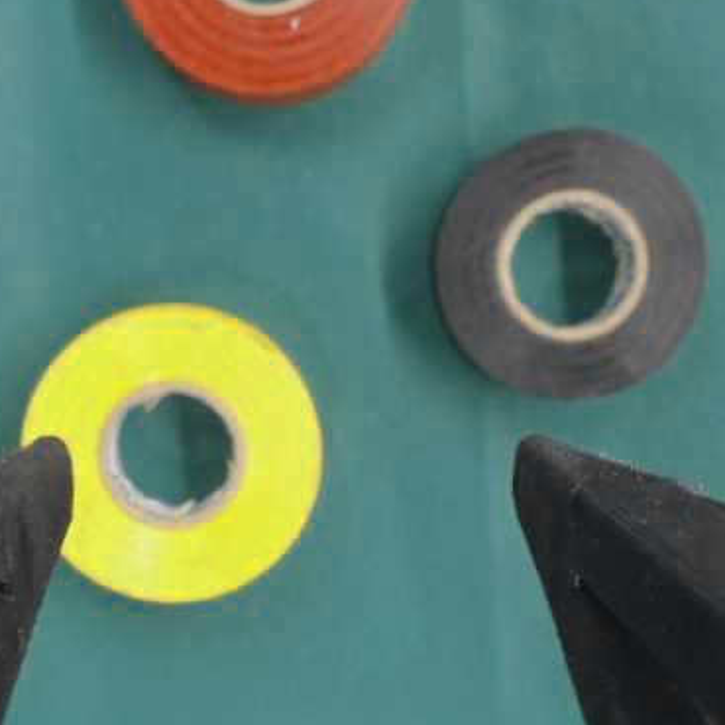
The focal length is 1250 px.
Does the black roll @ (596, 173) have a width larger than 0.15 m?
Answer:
no
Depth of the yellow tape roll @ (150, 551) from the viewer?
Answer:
Somewhere near 0.315 m.
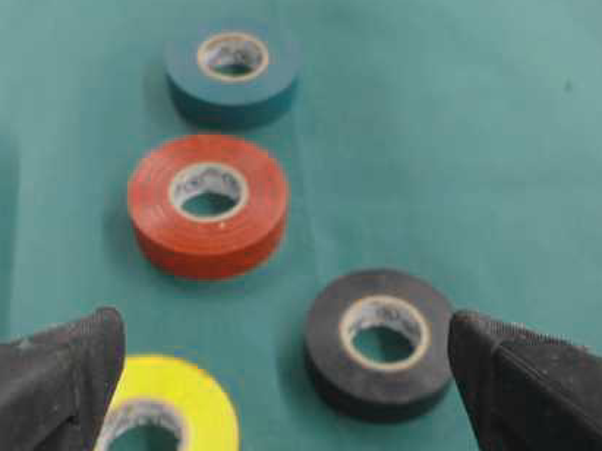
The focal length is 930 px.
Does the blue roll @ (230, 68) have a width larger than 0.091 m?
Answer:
no
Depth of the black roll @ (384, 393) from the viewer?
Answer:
Somewhere near 0.381 m.
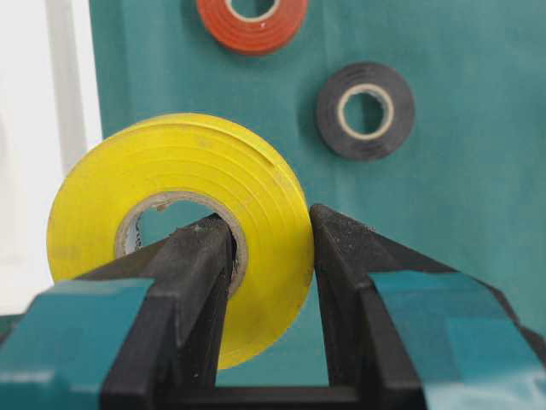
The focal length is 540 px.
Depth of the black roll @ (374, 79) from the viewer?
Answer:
Somewhere near 0.368 m.
